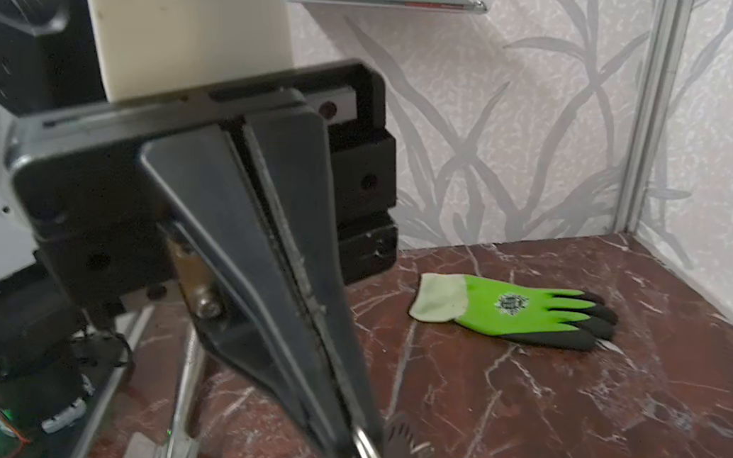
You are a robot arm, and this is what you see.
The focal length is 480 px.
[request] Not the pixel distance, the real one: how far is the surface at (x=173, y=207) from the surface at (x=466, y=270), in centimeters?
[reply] Best guess: 59.5 centimeters.
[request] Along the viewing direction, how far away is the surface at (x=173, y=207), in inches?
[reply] Looks like 4.4 inches.
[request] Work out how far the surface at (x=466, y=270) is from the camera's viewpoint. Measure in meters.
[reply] Maybe 0.673 meters.
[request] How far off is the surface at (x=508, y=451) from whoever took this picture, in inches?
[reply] About 16.4 inches.
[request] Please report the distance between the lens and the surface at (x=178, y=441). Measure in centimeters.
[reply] I'd say 43.2 centimeters.
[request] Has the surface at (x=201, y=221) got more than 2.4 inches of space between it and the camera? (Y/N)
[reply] Y
